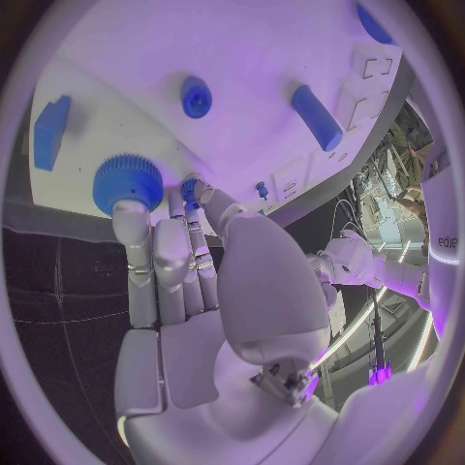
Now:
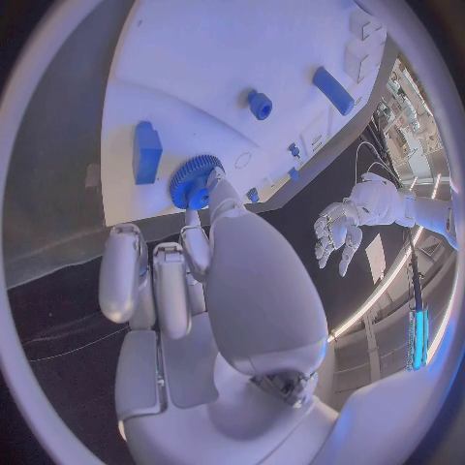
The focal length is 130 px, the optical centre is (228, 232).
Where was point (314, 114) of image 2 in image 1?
[291, 155]
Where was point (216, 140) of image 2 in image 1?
[151, 143]
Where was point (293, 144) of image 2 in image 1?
[261, 183]
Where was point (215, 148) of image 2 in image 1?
[150, 153]
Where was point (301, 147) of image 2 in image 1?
[272, 190]
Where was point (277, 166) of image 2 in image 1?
[240, 203]
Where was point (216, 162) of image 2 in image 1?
[148, 171]
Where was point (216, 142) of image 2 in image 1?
[151, 146]
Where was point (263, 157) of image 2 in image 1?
[220, 186]
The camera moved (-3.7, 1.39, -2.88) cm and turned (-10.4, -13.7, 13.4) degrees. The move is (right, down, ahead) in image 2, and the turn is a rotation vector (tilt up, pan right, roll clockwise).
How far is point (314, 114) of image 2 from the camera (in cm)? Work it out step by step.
Match in image 1: (291, 155)
Lens distortion: too large to triangulate
Depth ~ 13.4 cm
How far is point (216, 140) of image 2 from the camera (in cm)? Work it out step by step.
Match in image 1: (151, 143)
Lens distortion: too large to triangulate
Depth ~ 10.6 cm
